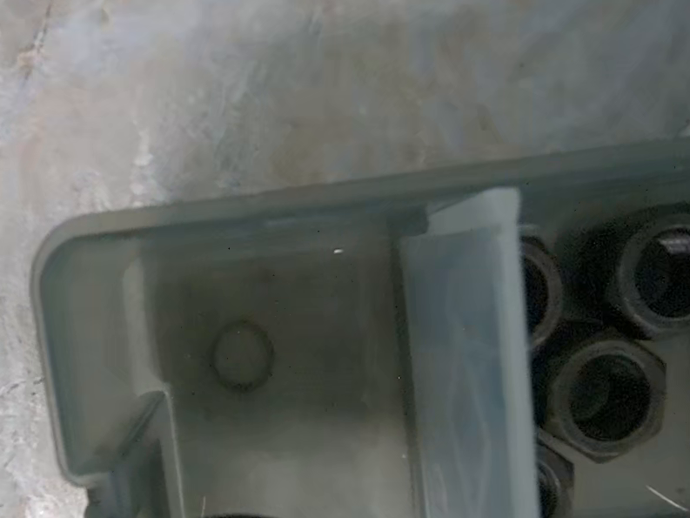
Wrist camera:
Query: Need depth of pixel (290, 142) from the camera.
A: 66 mm
B: 138 mm
Result: B: 138 mm
Query: For the log: distance between pixel (217, 91) and pixel (149, 182)?
A: 2 mm
B: 11 mm
C: 24 mm
D: 5 mm
Result: C: 24 mm
Query: Estimate depth: pixel (454, 93).
A: 94 mm
B: 145 mm
Result: B: 145 mm
Query: Guess how far pixel (149, 182) is from the lens.
A: 131 mm
B: 37 mm
C: 70 mm
Result: A: 131 mm
Query: distance camera pixel (610, 277)
A: 191 mm
B: 134 mm
Result: B: 134 mm
Query: what depth is pixel (260, 38) at
A: 137 mm
B: 238 mm
Result: A: 137 mm
Query: How far from pixel (454, 93) is pixel (260, 38)?
A: 194 mm
B: 45 mm
C: 93 mm
Result: B: 45 mm
Query: Along the viewing direction, how far away is pixel (600, 285)?
A: 137 mm
B: 195 mm
C: 96 mm
D: 68 mm
Result: A: 137 mm
